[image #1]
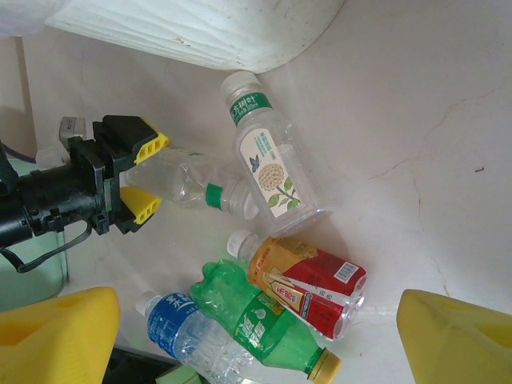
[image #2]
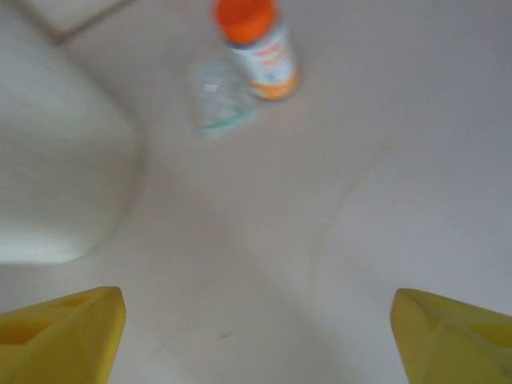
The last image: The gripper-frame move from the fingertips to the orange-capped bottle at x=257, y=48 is 0.0in to the left, 2.4in up and 8.8in forward.
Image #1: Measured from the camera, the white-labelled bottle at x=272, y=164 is 10.3in away.
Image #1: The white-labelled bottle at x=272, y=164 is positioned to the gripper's right.
